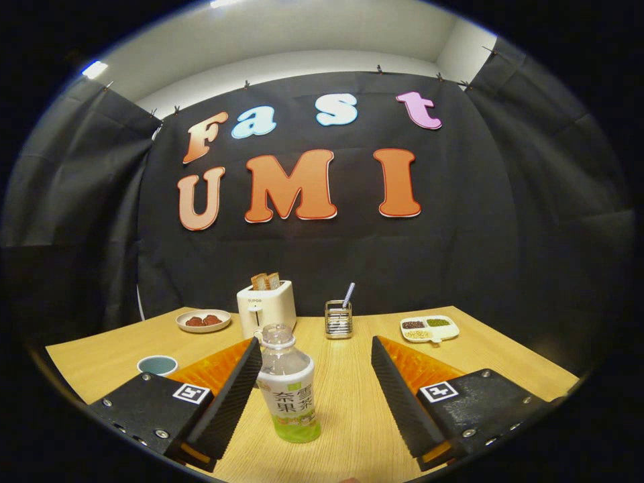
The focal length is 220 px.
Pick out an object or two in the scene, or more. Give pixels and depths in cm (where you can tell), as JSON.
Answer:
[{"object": "divided dish", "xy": [429, 328], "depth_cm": 47.3}, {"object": "wire holder", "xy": [338, 318]}, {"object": "cup", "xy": [157, 365], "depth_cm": 22.3}, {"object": "plate", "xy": [203, 320], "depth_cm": 60.1}, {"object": "wooden table", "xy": [352, 429]}, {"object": "toaster", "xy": [266, 307], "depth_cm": 48.3}]

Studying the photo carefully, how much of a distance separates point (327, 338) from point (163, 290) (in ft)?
2.947

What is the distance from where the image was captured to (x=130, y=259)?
0.885 m

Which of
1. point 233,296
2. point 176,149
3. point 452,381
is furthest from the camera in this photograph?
point 176,149

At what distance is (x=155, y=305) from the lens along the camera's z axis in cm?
87.9

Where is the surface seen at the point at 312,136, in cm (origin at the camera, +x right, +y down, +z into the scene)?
(-3.4, -48.1, 78.6)

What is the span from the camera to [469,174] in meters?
0.677

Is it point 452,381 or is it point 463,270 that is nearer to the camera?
point 452,381

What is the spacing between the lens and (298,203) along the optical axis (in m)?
0.764

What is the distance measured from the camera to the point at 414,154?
28.29 inches

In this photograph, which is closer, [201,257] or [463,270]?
[463,270]

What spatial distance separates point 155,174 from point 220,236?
73.9 centimetres

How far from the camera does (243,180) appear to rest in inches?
32.20

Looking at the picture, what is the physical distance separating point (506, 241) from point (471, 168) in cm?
35.6

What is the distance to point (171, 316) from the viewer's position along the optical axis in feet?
2.145

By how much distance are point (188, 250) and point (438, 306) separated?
1059mm

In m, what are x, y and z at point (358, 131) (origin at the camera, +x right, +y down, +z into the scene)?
(0.145, -0.496, 0.758)

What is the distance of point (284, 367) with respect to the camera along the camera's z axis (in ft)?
0.532
